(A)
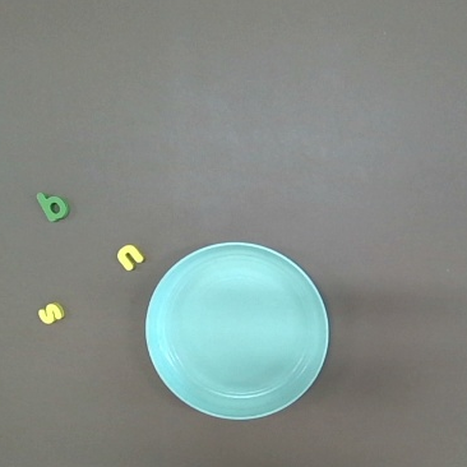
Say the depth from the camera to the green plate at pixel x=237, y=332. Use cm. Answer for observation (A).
55.6
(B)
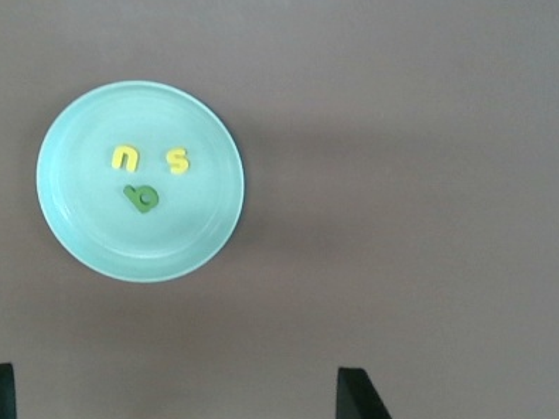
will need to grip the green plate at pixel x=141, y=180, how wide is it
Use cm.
20.1
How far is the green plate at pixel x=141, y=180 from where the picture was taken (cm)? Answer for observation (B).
54.2
